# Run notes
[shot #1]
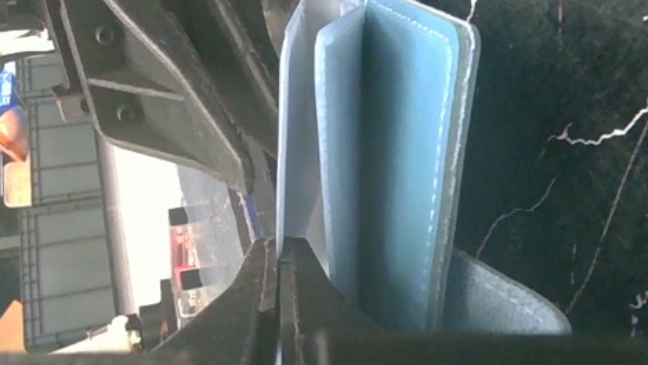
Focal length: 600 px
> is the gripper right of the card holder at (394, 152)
no
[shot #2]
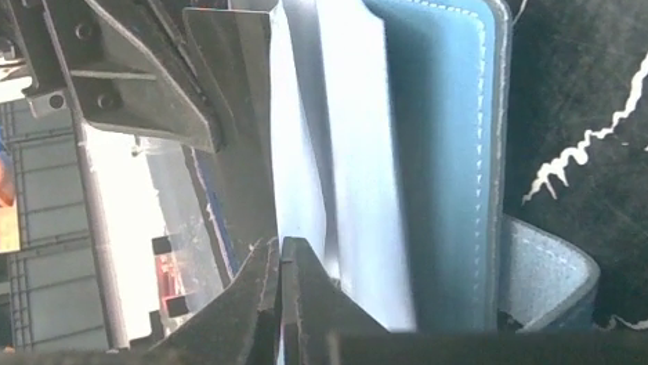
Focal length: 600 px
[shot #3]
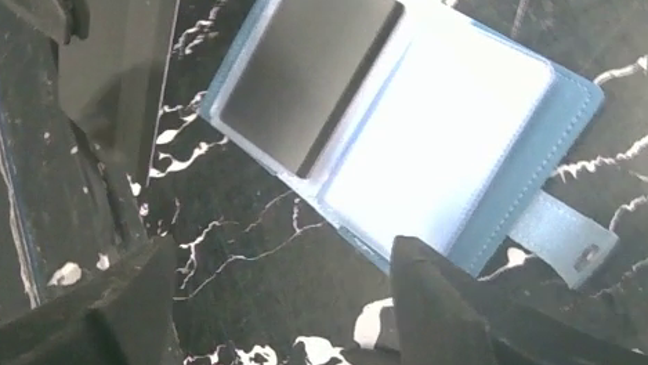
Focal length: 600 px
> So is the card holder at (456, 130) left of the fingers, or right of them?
right
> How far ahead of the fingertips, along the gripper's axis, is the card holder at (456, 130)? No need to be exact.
7 centimeters
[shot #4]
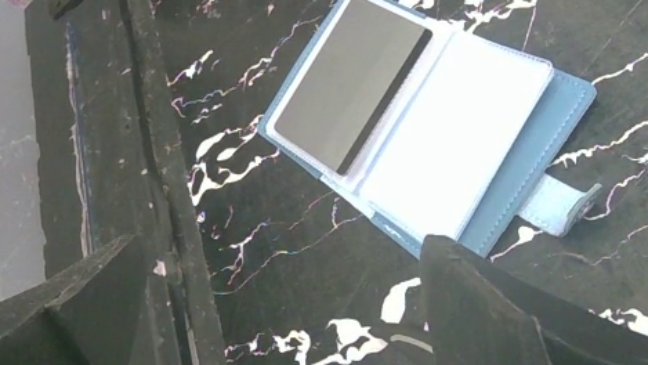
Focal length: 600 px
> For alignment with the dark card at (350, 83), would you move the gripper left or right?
right
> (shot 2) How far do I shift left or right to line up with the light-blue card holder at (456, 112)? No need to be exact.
right 4 centimeters
